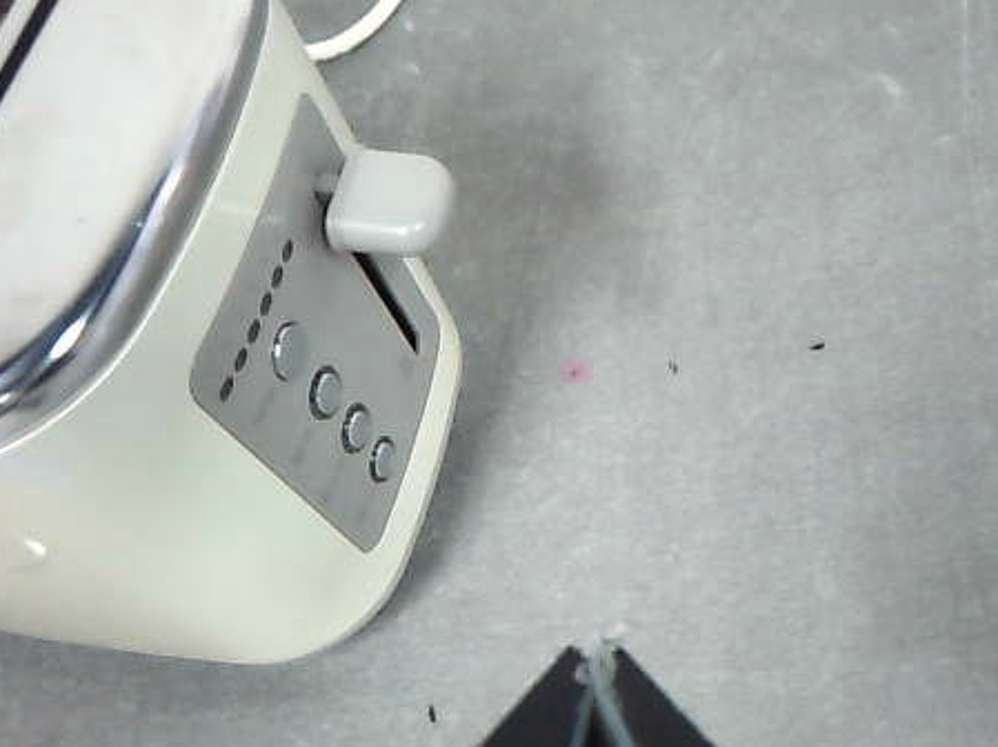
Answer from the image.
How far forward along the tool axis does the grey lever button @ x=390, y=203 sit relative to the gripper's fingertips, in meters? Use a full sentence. The gripper's remaining advance to be level with the grey lever button @ x=390, y=203 is 0.137 m.
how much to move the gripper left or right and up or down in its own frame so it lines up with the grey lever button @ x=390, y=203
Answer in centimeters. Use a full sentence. Aligning the claw with the grey lever button @ x=390, y=203 in the gripper frame takes 5.4 cm to the left and 4.5 cm up.
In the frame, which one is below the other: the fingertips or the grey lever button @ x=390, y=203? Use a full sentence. In the frame, the fingertips are below the grey lever button @ x=390, y=203.
